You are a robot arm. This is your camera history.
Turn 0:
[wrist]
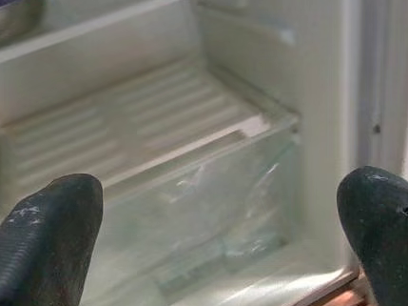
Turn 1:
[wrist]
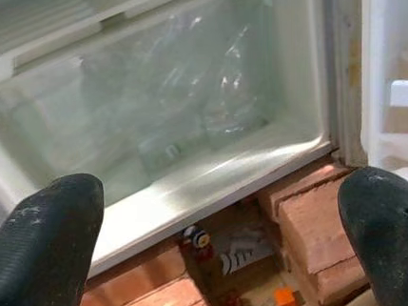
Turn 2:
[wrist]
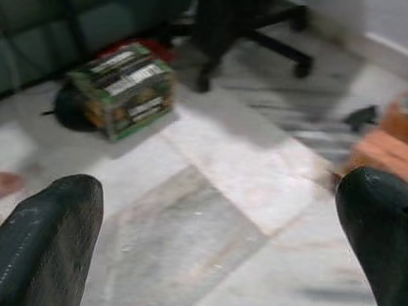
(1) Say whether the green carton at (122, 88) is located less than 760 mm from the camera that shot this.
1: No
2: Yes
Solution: 1
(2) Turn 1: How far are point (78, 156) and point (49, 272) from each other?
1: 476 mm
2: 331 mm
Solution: 1
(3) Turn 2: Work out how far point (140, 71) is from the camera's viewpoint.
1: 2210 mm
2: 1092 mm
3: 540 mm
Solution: 2
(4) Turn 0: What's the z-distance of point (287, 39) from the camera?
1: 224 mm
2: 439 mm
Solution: 2
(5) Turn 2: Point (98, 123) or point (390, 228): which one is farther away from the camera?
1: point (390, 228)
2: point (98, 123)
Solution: 2
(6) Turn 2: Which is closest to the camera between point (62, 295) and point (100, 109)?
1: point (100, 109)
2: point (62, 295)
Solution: 2
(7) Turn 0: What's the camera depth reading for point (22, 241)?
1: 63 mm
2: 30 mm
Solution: 1
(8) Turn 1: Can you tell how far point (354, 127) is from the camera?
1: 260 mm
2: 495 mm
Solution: 2
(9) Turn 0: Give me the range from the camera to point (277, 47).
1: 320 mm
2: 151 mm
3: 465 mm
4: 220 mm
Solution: 3
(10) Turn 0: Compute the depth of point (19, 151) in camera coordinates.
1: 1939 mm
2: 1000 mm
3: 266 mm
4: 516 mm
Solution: 4
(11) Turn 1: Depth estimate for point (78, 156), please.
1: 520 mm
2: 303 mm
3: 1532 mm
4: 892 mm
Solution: 1
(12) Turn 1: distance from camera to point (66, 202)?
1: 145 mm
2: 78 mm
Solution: 2
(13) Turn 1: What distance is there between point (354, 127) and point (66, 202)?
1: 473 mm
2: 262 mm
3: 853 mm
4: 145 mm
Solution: 1
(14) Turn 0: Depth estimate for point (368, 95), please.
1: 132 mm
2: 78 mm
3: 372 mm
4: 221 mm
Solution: 3
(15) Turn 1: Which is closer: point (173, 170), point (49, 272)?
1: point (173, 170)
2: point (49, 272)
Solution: 2
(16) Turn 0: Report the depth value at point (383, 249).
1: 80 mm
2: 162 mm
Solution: 1
